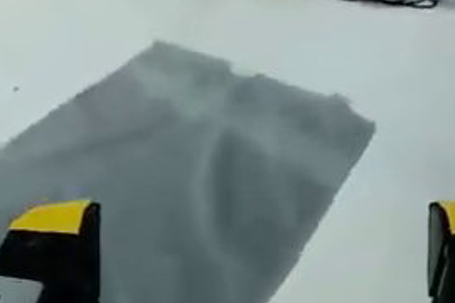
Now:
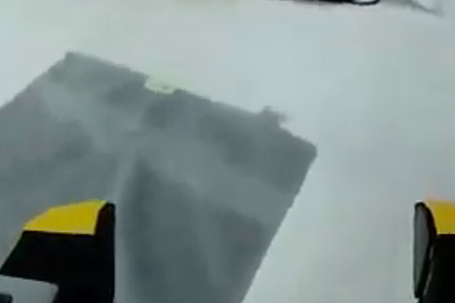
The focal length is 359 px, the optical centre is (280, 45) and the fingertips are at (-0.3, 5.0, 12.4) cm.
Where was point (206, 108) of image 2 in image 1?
[283, 90]
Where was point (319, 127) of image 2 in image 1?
[378, 109]
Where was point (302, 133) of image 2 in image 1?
[364, 113]
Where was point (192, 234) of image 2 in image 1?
[267, 190]
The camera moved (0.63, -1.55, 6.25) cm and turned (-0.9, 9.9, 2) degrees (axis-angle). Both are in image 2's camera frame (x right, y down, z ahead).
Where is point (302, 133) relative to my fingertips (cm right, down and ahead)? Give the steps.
Same point in image 1: (364, 113)
Lens distortion: small
Without the rotation = (364, 113) rotated by (0.9, -9.9, -2) degrees = (303, 104)
Shift in y = 104 - 133 = -29 px
Pixels from centre = 104 - 45 = 59 px
Depth = (focal length × move down - pixels from centre × move ahead) / shift = (359 × (-1.55) - 59 × 6.25) / (-29) = (-556.45 - 368.75) / (-29) = -925.2 / (-29) = 31.9 cm
Right of the camera ≈ 2.0 cm
Down from the camera ≈ 8.1 cm
From the fingertips = (right, down, depth) - fingertips = (2.0, 8.1, 31.9) - (-0.3, 5.0, 12.4) = (2.3, 3.1, 19.5) cm
Between the fingers? no
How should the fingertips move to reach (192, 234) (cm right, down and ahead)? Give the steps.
Same point in image 1: (267, 190)
Lens distortion: too large to triangulate
Estimated depth ≈ 23.0 cm
Right of the camera ≈ -6.4 cm
Down from the camera ≈ 13.9 cm
From the fingertips = (right, down, depth) - fingertips = (-6.4, 13.9, 23.0) - (-0.3, 5.0, 12.4) = (-6.1, 8.9, 10.6) cm
Between the fingers? no
